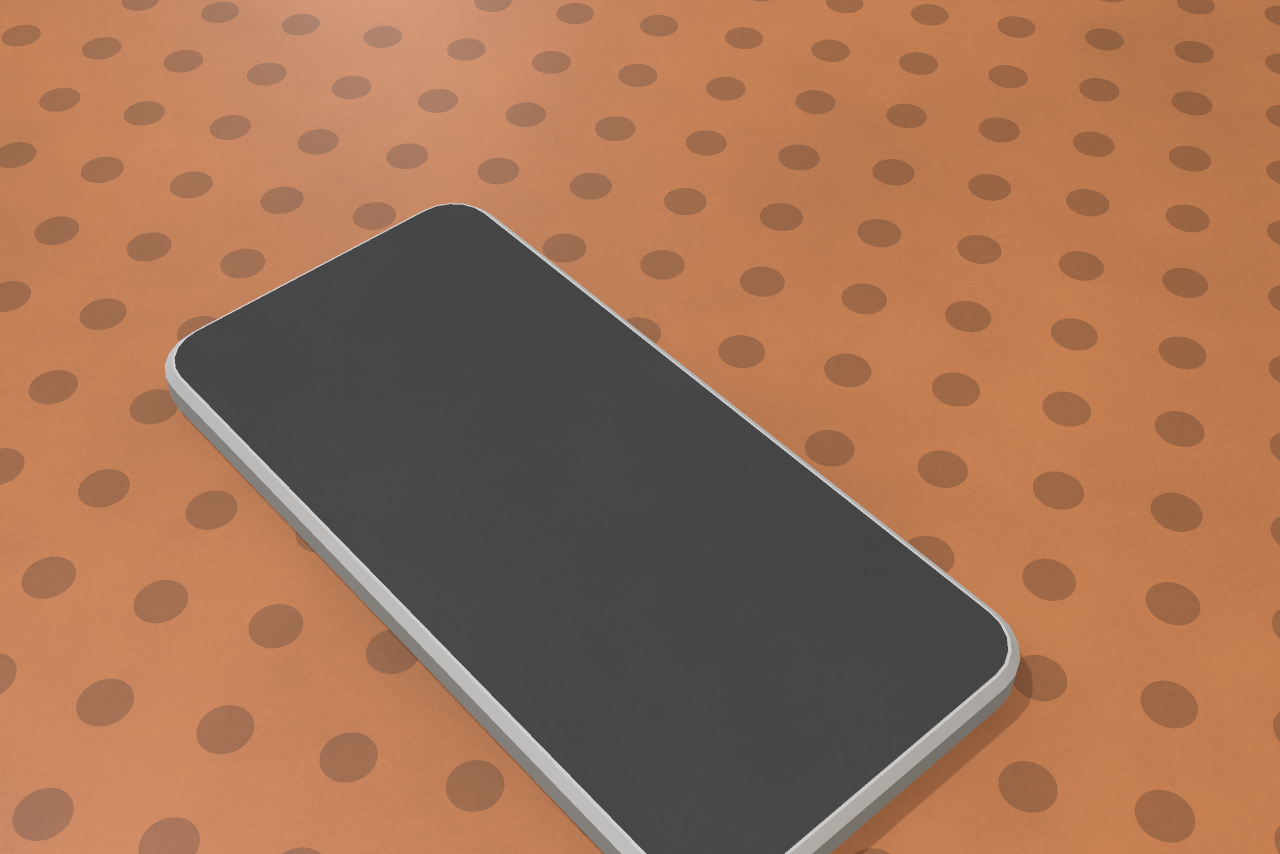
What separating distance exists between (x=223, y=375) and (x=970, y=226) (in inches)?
5.71

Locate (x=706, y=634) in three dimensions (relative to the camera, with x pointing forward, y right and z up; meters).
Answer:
(0.248, 0.010, -0.031)

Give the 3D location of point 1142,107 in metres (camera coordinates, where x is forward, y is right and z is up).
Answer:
(0.351, 0.106, 0.068)

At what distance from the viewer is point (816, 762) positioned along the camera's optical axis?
0.233 metres

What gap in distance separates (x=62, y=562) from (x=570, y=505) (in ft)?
0.270

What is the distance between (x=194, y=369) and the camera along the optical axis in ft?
0.936

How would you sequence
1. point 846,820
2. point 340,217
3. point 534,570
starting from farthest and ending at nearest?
point 340,217, point 534,570, point 846,820

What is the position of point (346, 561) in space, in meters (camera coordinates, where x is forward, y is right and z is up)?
(0.259, -0.046, -0.021)

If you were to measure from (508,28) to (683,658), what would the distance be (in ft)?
0.587

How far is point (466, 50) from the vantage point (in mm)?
364

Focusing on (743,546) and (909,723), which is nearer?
(909,723)

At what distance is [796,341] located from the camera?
30.3 centimetres

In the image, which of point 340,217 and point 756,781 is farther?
point 340,217

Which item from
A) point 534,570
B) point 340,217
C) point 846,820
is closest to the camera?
point 846,820

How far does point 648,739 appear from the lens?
9.28 inches

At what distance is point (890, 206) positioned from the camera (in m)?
0.329

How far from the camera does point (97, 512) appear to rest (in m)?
0.274

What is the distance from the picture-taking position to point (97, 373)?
296 millimetres

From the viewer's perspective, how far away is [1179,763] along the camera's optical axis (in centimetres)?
24.3

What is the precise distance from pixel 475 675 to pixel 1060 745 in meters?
0.087

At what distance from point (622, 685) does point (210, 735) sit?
0.202 feet

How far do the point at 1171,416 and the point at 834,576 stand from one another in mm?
76

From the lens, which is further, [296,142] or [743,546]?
[296,142]
